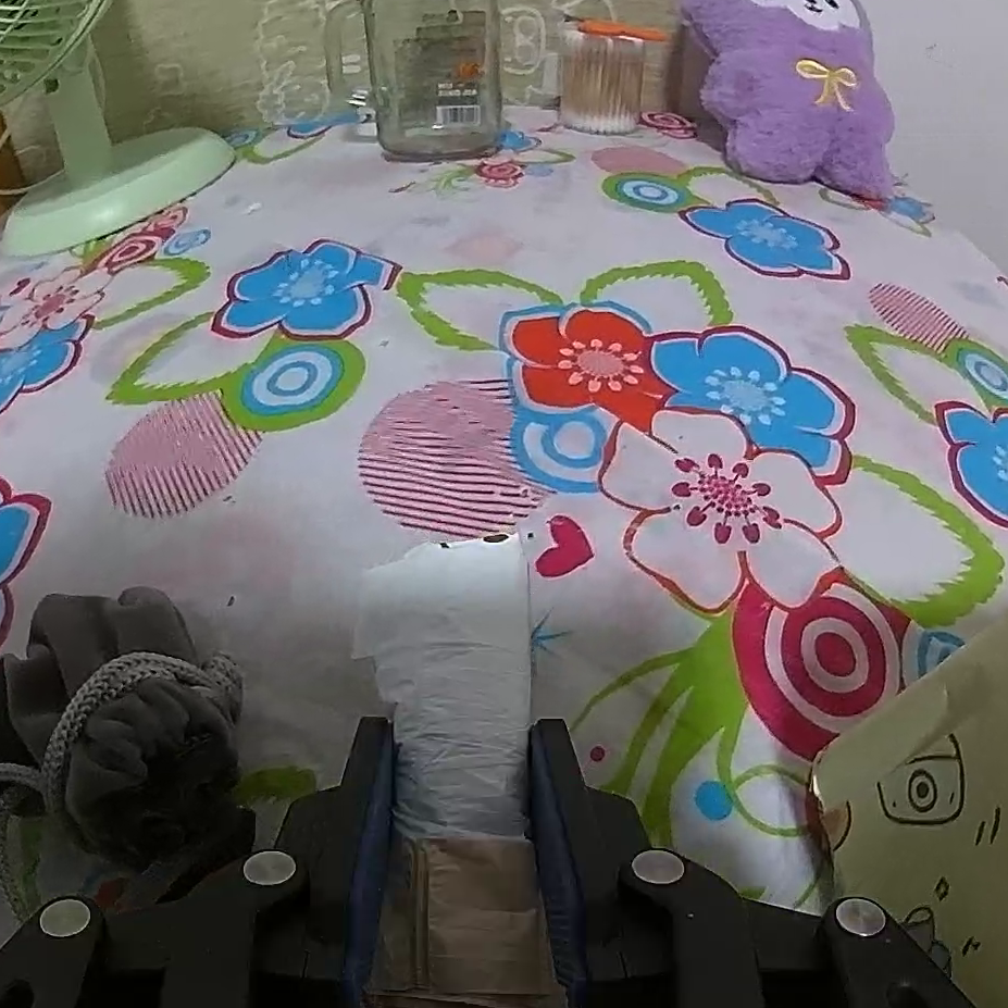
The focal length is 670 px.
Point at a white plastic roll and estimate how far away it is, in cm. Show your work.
Pixel: (443, 624)
Edges: (377, 687), (530, 687)
Size in pixels = 530 - 377 = 153 px
Actual size ≈ 2.7 cm
Distance from the camera = focal length × actual size / size in pixels = 670 × 2.7 / 153 = 11.8 cm
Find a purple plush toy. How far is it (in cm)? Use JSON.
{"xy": [793, 89], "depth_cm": 28.0}
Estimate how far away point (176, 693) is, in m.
0.110
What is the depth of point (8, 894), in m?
0.114
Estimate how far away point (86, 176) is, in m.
0.334
